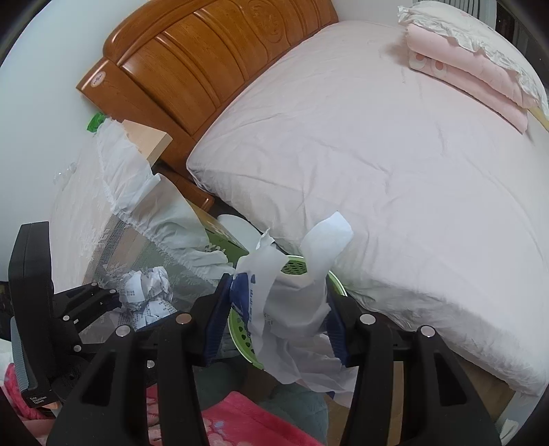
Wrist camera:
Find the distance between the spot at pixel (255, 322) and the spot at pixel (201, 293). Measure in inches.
About 16.8 inches
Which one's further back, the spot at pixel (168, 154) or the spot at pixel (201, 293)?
The spot at pixel (168, 154)
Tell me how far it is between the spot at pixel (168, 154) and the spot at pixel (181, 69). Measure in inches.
About 12.5 inches
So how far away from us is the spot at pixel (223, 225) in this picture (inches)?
About 25.6 inches
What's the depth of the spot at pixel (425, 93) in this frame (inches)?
About 20.1 inches
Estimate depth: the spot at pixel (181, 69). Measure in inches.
About 20.3 inches
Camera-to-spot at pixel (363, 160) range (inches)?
About 19.6 inches
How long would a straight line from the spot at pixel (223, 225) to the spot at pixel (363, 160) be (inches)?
About 17.8 inches
